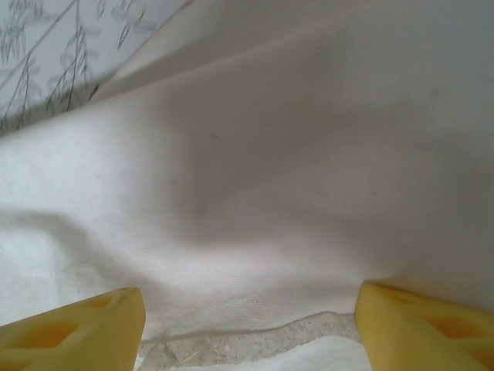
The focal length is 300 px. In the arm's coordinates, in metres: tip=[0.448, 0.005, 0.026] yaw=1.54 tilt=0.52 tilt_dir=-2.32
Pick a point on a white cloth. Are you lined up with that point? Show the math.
White cloth: at (275, 160)
Going straight down, the gripper lands at: (264, 286)
Gap right in the image ≈ 0.005 m
Gap up in the image ≈ 0.043 m
Image right, in the arm's axes = (cos(yaw), sin(yaw)) = (cos(1.54), sin(1.54)) = (0.031, 1.000)
Image up, in the arm's axes = (-sin(yaw), cos(yaw)) = (-1.000, 0.031)
Move = gap right · image right + gap up · image up = 0.005 · (0.031, 1.000) + 0.043 · (-1.000, 0.031) = (-0.043, 0.006) m
New position = tip + move = (0.448, 0.005) + (-0.043, 0.006) = (0.405, 0.011) m
Distance to move = √((-0.043)² + 0.006²) = 0.043 m
Lined up (within 0.02 m)? 0.043 ≥ 0.02, so no
